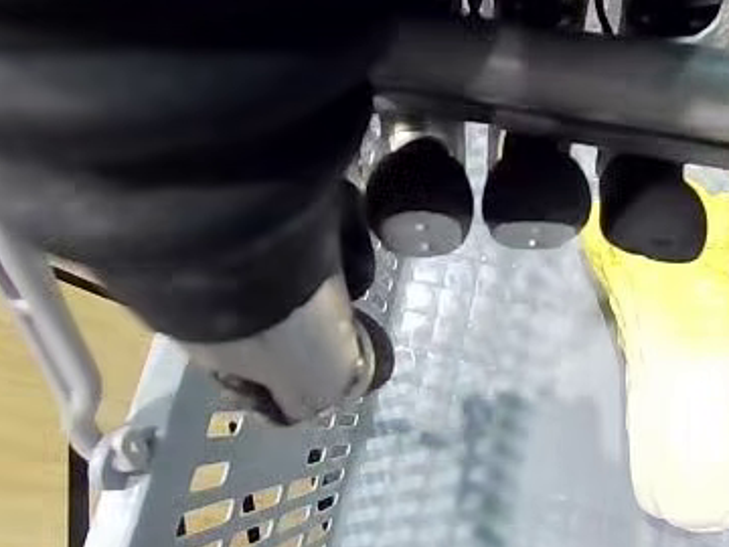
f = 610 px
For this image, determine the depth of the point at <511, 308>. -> I'd estimate 32.5 centimeters.
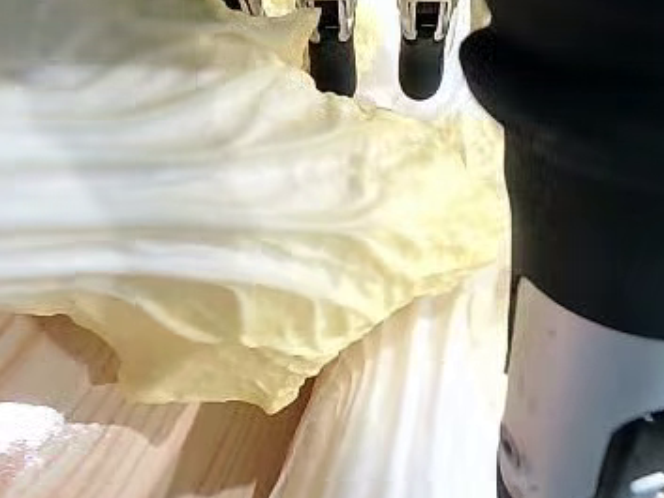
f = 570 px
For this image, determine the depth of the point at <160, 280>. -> I'd estimate 12.7 centimeters.
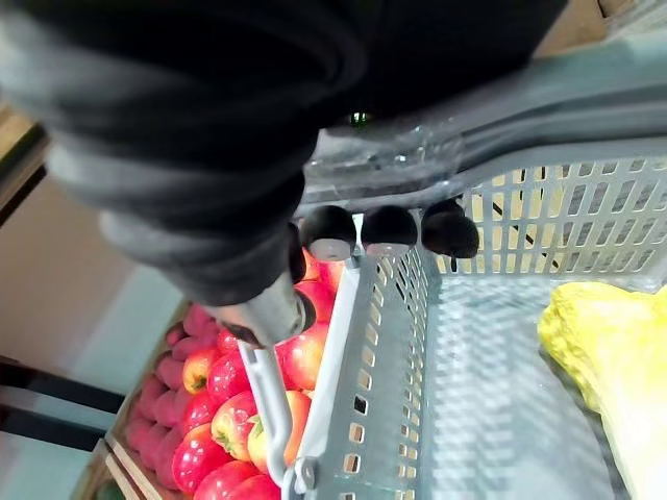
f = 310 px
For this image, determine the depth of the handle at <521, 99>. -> I'd estimate 6.9 centimeters.
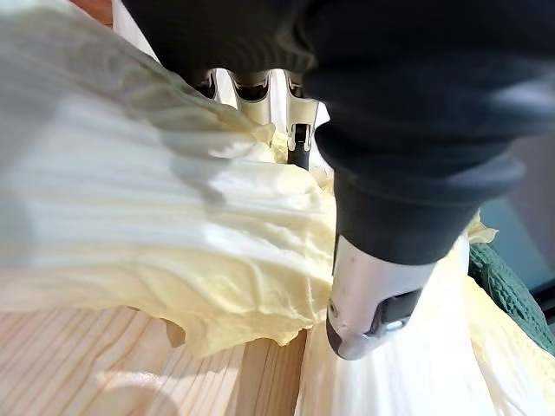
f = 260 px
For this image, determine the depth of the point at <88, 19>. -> I'd estimate 10.0 centimeters.
